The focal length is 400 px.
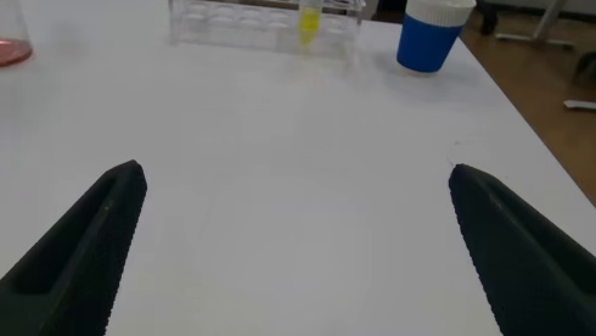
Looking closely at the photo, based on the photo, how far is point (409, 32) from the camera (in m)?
0.507

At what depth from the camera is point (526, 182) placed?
38.1 cm

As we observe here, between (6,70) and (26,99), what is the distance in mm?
72

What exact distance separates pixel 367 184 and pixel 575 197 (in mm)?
192

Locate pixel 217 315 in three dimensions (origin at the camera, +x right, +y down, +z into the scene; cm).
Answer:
(-4.9, 9.0, 23.2)

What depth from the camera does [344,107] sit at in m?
0.442

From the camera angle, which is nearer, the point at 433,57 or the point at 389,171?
the point at 389,171

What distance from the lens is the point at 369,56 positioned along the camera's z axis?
21.91 inches

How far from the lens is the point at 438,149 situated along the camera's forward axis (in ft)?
1.325

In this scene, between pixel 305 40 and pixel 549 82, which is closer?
pixel 305 40

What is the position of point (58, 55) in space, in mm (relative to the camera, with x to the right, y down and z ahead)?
(-283, -133, 453)

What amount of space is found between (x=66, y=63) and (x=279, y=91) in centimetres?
24.7

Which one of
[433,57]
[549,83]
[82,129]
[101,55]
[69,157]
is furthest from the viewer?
[549,83]

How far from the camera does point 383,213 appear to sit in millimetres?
322

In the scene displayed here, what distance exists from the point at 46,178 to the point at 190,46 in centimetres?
27.4

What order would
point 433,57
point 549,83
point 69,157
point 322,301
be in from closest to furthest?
point 322,301, point 69,157, point 433,57, point 549,83

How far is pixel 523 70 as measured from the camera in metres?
2.515

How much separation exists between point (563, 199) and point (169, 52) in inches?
17.74

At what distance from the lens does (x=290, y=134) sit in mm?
389

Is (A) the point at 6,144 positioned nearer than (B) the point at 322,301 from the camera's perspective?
No

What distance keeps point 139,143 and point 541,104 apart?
7.671 feet

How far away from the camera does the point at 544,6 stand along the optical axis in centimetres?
347.2

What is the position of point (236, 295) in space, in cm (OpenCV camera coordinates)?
(-3.9, 8.1, 24.5)
